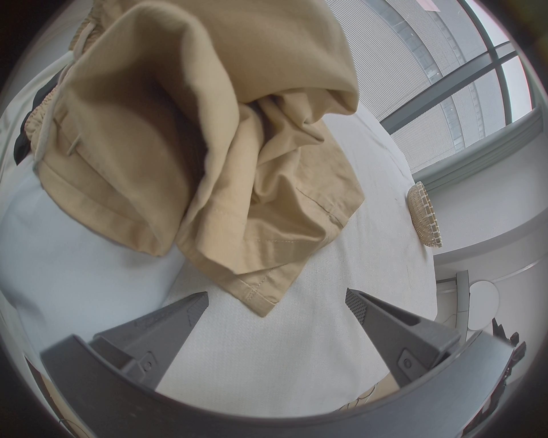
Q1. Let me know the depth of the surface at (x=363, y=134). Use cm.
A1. ~38 centimetres

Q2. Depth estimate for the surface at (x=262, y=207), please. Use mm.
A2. ~104 millimetres

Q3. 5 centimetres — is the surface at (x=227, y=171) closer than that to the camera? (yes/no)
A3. No

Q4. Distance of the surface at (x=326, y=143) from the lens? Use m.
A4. ~0.17 metres

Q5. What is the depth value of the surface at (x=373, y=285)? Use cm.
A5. ~18 centimetres

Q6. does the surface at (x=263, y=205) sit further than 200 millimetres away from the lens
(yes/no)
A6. No

